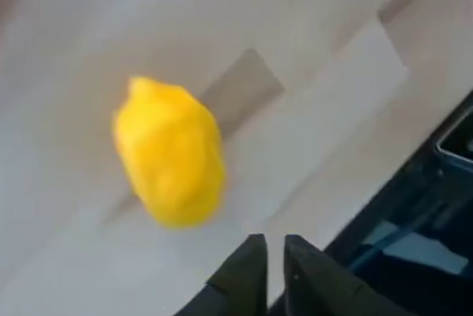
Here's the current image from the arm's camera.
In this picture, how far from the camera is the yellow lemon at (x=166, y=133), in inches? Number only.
5.9

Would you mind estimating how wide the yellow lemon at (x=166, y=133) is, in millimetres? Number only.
42

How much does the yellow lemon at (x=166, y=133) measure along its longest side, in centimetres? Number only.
6.8

